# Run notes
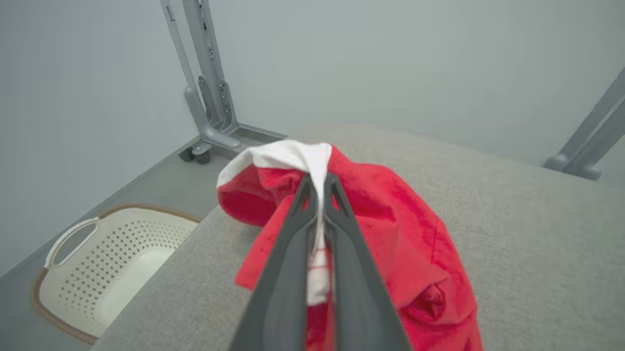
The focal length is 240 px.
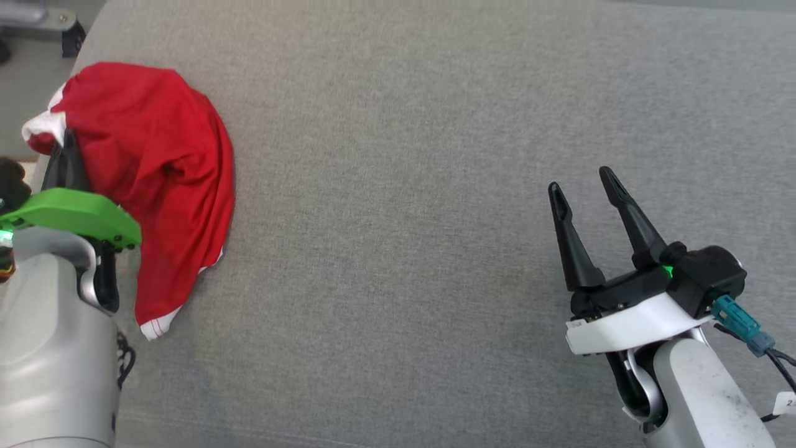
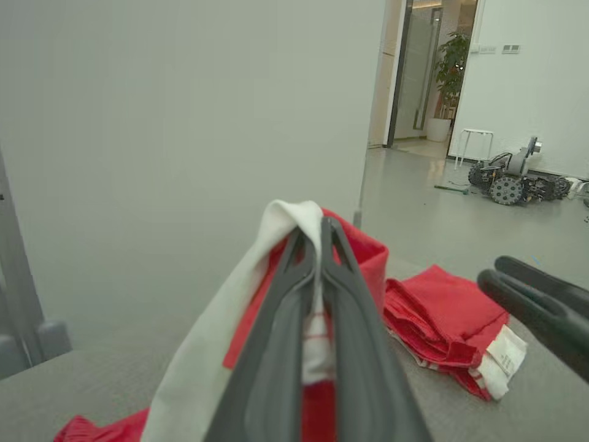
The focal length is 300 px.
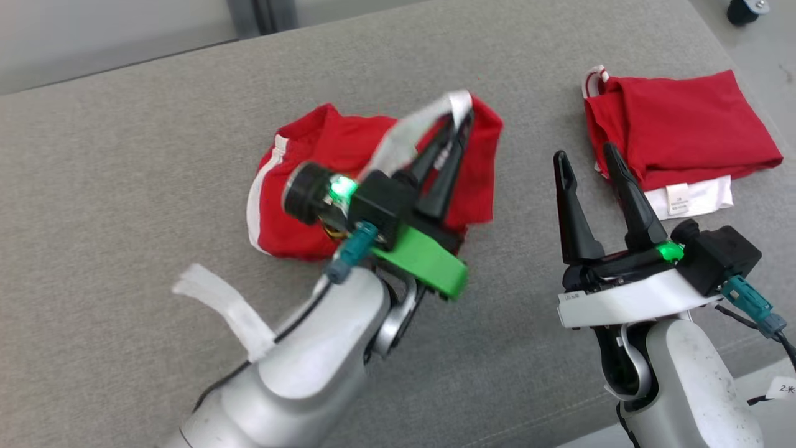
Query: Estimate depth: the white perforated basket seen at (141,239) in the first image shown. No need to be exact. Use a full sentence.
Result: The distance from the camera to the white perforated basket seen at (141,239) in the first image shown is 22 in.
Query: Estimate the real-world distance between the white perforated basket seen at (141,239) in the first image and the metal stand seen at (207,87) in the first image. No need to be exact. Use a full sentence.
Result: Going straight from the white perforated basket seen at (141,239) in the first image to the metal stand seen at (207,87) in the first image covers 21 in.
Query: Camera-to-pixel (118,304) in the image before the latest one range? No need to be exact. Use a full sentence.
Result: Looking through the camera, pixel (118,304) in the image before the latest one is about 25 in away.
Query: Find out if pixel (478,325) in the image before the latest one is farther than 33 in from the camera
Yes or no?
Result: No
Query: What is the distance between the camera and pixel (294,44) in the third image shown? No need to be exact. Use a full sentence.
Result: The z-distance from the camera to pixel (294,44) in the third image shown is 29 in.
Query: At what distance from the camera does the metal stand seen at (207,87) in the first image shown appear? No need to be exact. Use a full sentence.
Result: The distance between the camera and the metal stand seen at (207,87) in the first image shown comes out to 34 in.
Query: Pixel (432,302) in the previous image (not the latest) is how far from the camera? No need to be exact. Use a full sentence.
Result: Pixel (432,302) in the previous image (not the latest) has a depth from the camera of 14 in.
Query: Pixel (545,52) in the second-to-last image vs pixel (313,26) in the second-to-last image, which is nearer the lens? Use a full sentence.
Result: Out of pixel (545,52) in the second-to-last image and pixel (313,26) in the second-to-last image, closest to the camera is pixel (313,26) in the second-to-last image.
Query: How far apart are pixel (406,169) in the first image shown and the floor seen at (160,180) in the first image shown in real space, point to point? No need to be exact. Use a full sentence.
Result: Pixel (406,169) in the first image shown and the floor seen at (160,180) in the first image shown are 33 in apart.
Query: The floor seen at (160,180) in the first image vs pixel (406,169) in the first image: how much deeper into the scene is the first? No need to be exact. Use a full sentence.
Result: The depth of the floor seen at (160,180) in the first image minus the depth of pixel (406,169) in the first image comes out to 21 in.
